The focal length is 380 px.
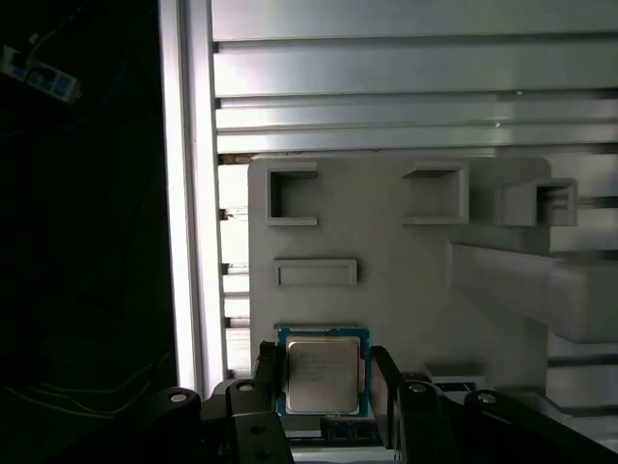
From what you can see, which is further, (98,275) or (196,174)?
(98,275)

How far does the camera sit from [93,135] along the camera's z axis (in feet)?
3.561

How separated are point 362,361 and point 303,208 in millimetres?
139

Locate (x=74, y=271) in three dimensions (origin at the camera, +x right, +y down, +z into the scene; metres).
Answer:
(-0.679, 0.093, 1.109)

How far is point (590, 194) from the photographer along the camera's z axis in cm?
28.0

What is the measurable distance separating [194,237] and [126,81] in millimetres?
1011

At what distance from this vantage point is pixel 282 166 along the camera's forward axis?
23.5 cm

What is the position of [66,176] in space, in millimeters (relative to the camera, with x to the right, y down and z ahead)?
(-693, -181, 1091)

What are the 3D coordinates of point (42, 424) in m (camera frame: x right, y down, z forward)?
(-0.807, 0.564, 1.152)

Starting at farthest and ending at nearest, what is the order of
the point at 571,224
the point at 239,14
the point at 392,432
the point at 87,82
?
the point at 87,82
the point at 239,14
the point at 571,224
the point at 392,432

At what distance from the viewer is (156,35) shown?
1.073 metres

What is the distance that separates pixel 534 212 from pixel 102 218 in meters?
1.135

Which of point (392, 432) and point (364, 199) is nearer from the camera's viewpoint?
point (392, 432)

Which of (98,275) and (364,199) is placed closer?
(364,199)

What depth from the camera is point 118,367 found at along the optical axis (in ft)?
3.715

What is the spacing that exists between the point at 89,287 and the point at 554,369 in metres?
1.170

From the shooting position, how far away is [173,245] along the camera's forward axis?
0.279m

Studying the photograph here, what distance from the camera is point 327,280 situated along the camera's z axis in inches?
10.43

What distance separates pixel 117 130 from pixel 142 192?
0.189 meters

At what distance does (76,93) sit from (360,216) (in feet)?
3.725

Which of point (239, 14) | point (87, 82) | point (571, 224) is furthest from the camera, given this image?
point (87, 82)

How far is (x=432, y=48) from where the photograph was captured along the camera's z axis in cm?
27.3

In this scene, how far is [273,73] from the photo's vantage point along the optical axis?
0.897 ft
